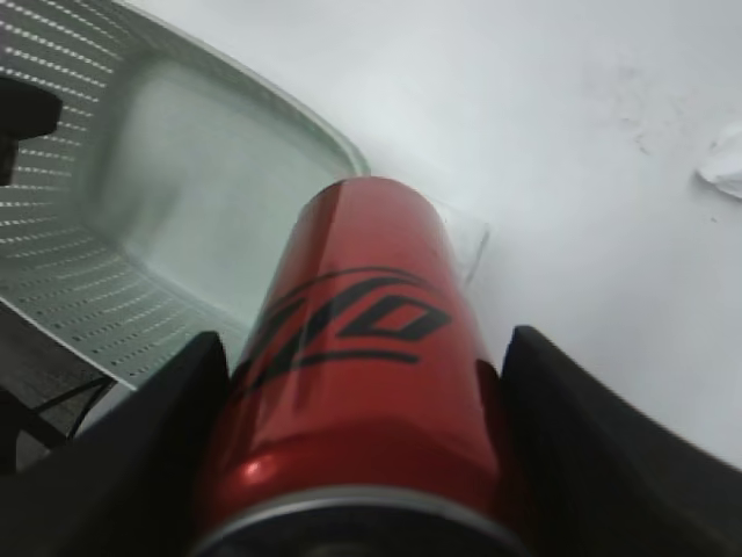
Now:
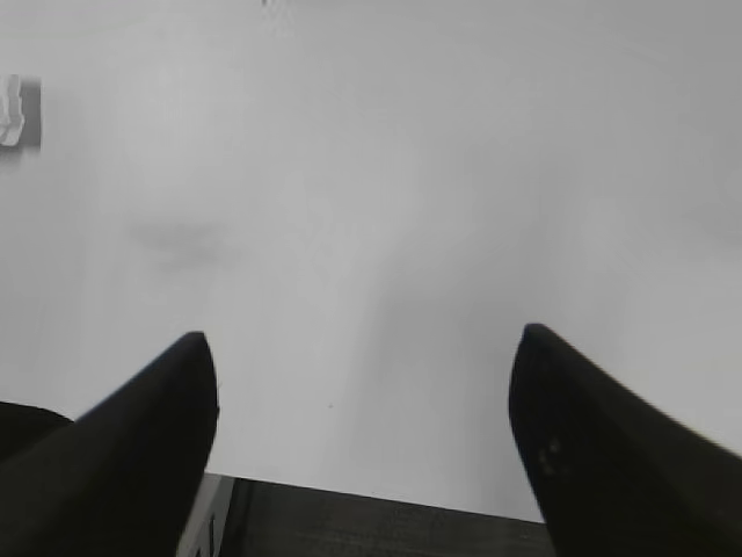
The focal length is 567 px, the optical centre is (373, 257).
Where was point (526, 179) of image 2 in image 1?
out of view
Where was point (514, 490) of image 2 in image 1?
out of view
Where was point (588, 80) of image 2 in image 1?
out of view
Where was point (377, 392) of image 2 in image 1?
out of view
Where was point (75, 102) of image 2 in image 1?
[516, 250]
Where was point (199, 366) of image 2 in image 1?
on the gripper
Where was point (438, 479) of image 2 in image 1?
out of view
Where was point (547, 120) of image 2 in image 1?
out of view
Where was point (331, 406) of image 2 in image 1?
out of view
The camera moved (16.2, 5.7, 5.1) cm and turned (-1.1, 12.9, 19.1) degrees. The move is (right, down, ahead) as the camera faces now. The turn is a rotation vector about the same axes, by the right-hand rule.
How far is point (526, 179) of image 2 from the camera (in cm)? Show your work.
Match in image 1: out of view, so can't triangulate
Depth: about 32.9 cm
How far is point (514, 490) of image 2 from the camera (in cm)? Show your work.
Match in image 1: out of view, so can't triangulate
Depth: about 35.3 cm
